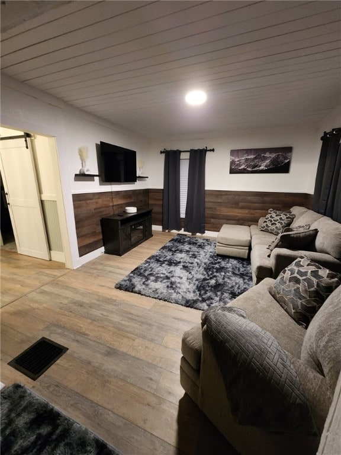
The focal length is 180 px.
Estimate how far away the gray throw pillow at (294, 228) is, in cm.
237.5
